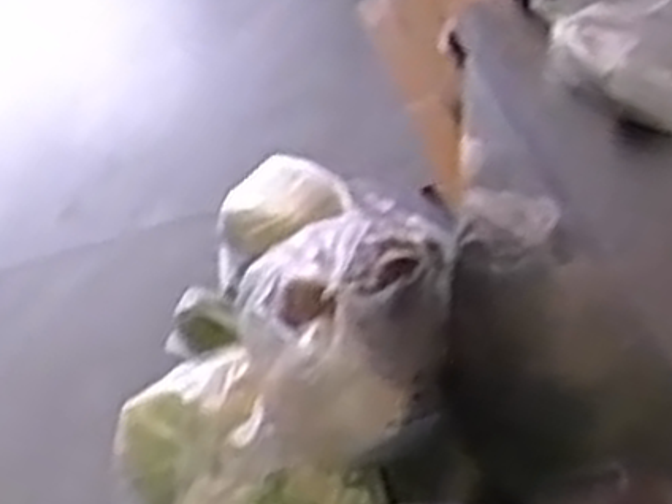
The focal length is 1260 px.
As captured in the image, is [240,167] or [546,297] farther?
[240,167]

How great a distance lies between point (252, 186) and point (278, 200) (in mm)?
96

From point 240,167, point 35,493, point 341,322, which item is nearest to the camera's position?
point 341,322

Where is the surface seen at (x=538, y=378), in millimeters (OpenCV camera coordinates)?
(275, 172, 1695)

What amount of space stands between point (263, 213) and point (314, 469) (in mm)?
452

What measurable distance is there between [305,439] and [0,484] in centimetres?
62.0

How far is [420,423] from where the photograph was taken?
1725 millimetres

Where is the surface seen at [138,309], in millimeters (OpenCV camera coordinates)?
(-323, 96, 2109)

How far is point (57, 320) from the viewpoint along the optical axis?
6.878 feet

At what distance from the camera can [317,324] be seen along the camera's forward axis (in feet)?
5.394

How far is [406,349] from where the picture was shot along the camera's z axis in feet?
5.607

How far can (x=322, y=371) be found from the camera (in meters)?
1.640

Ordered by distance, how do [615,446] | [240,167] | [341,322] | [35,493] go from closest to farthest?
[615,446] < [341,322] < [35,493] < [240,167]

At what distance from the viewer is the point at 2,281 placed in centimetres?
210.3

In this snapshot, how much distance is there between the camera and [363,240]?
5.667 feet

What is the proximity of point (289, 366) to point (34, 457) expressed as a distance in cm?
61.4

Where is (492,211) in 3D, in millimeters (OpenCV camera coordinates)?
(235, -61, 1884)

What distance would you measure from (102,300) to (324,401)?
60.0 cm

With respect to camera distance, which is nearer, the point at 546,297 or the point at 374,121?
the point at 546,297

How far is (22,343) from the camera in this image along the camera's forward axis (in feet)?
6.839

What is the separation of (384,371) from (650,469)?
15.31 inches

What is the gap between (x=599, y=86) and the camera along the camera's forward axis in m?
1.221

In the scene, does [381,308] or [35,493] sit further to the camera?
[35,493]
